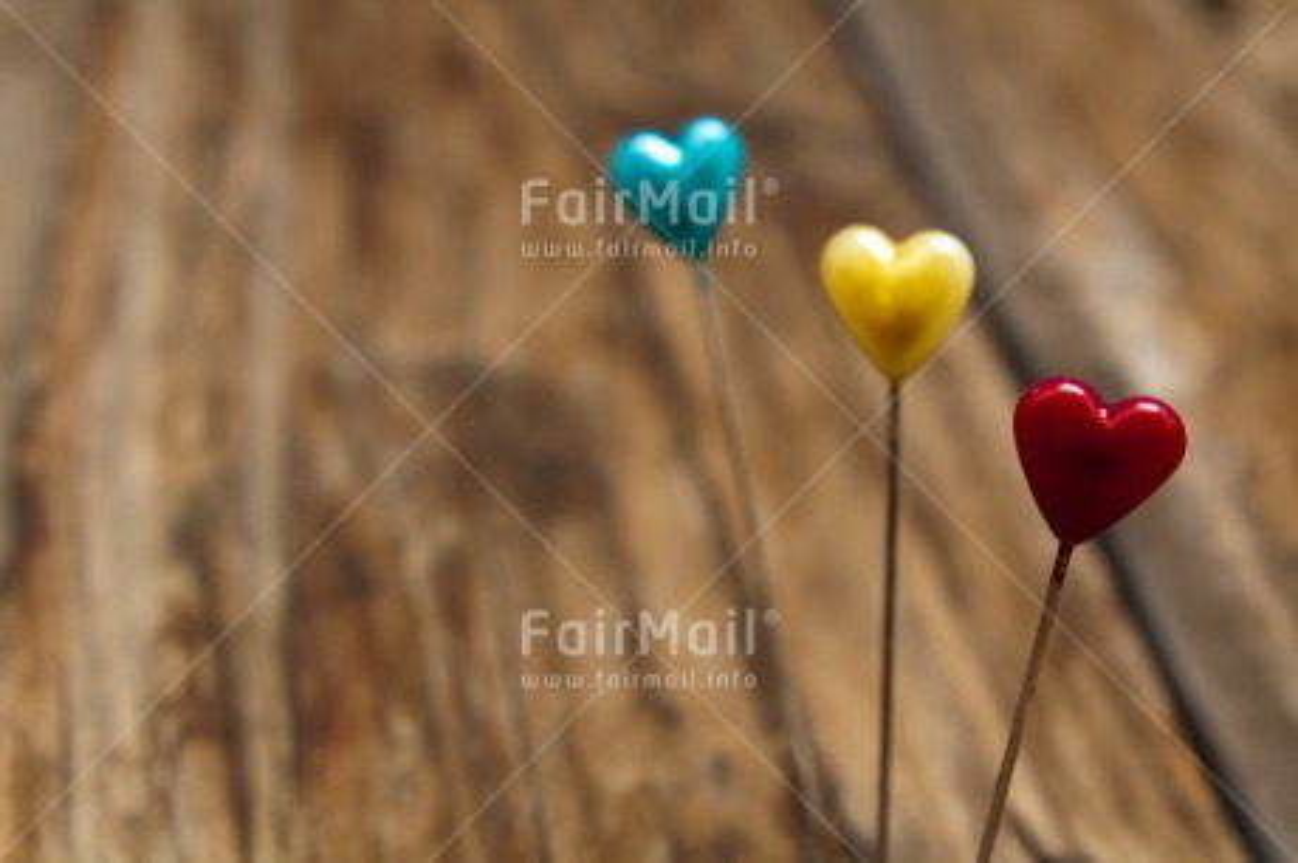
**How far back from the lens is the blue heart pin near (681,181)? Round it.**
20 centimeters.

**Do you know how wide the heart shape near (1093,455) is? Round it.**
1 centimeter.

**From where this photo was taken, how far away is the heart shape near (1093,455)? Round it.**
18 centimeters.

